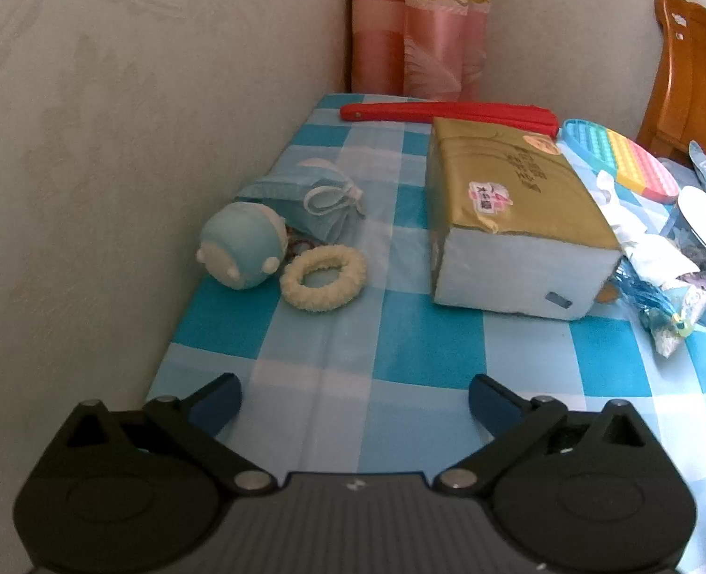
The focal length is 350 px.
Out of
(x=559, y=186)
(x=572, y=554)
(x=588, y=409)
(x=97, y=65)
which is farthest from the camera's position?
(x=559, y=186)

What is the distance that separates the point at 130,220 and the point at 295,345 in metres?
0.103

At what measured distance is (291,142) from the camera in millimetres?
336

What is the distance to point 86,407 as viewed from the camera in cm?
7.8

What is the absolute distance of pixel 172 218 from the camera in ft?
0.554

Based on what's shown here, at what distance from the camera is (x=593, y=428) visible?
0.070 m

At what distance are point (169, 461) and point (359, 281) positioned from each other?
142mm

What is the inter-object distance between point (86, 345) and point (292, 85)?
309 mm

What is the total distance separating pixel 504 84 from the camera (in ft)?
3.098

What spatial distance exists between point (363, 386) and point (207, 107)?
0.182 meters

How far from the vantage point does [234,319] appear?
18.5 centimetres

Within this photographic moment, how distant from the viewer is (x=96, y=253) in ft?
0.379

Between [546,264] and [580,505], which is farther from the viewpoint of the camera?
[546,264]

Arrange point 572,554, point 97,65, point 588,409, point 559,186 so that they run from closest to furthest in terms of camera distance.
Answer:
point 572,554 → point 97,65 → point 588,409 → point 559,186

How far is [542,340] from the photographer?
0.576 ft

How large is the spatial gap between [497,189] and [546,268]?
0.047 metres

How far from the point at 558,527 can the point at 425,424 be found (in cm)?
10.8

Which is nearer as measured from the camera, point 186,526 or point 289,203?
point 186,526

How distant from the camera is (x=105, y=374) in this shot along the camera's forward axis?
0.409 feet

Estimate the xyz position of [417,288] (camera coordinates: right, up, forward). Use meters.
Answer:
(0.038, -0.001, 0.201)

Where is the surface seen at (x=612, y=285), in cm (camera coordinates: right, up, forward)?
(17.1, 0.2, 18.4)

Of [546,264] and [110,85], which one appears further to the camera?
[546,264]

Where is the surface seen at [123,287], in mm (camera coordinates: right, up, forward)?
(-106, 0, 136)
